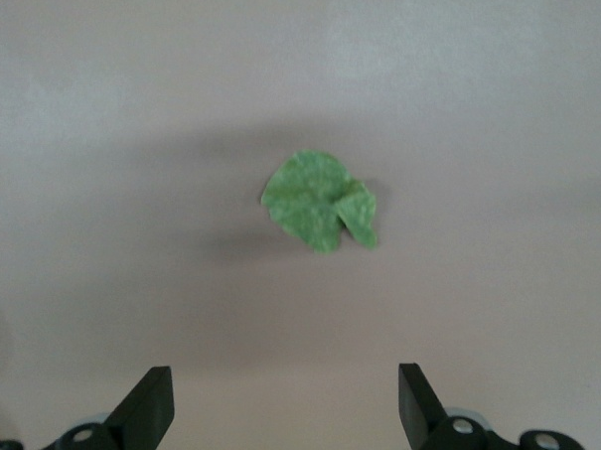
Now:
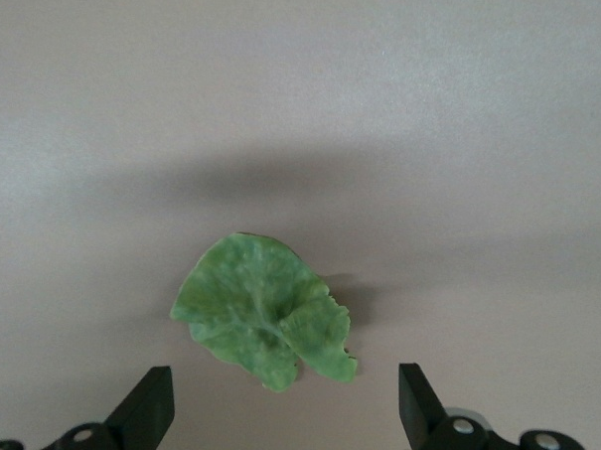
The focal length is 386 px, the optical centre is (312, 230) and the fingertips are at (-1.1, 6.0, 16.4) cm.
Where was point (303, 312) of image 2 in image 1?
[347, 199]
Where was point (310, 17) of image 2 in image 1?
[362, 10]
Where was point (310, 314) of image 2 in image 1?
[352, 200]
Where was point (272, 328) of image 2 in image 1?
[327, 209]
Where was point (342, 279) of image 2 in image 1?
[371, 182]
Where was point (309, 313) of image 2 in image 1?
[351, 200]
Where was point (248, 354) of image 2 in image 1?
[307, 229]
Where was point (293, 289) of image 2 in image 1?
[340, 186]
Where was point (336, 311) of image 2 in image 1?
[368, 199]
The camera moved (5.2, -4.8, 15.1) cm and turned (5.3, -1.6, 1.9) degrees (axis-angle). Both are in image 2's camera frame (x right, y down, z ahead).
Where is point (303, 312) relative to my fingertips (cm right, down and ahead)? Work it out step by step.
Same point in image 1: (347, 199)
Lens distortion: small
With the camera's turn undone = (347, 199) rotated by (-5.3, 1.6, -1.9) degrees = (357, 233)
Shift in y = 233 - 312 = -79 px
Pixels from centre = 233 - 230 = 3 px
Depth = (focal length * move down - pixels from centre * move ahead) / shift = (386 * (-4.8) - 3 * 15.1) / (-79) = (-1852.8 - 45.3) / (-79) = -1898.1 / (-79) = 24.0 cm
Right of the camera = (x - centre x) * depth / focal length = (303 - 312) * 24.0 / 386 = -0.6 cm
Down from the camera = (y - centre y) * depth / focal length = (312 - 230) * 24.0 / 386 = 5.1 cm
From the fingertips = (right, down, depth) - fingertips = (-0.6, 5.1, 24.0) - (-1.1, 6.0, 16.4) = (0.5, -0.9, 7.6) cm
If I closed now, would that point be between the fingertips? no
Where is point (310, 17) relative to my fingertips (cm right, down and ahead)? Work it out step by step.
Same point in image 1: (362, 10)
Lens distortion: small
With the camera's turn undone = (362, 10) rotated by (-5.3, 1.6, -1.9) degrees = (364, 53)
Shift in x = 364 - 310 = 54 px
Pixels from centre = 364 - 312 = 52 px
Depth = (focal length * move right - pixels from centre * move ahead) / shift = (386 * 5.2 - 52 * 15.1) / 54 = (2007.2 - 785.2) / 54 = 1222 / 54 = 22.6 cm
Right of the camera = (x - centre x) * depth / focal length = (310 - 312) * 22.6 / 386 = -0.1 cm
Down from the camera = (y - centre y) * depth / focal length = (17 - 230) * 22.6 / 386 = -12.5 cm
From the fingertips = (right, down, depth) - fingertips = (-0.1, -12.5, 22.6) - (-1.1, 6.0, 16.4) = (1.0, -18.5, 6.2) cm
If I closed now, would that point be between the fingertips? no
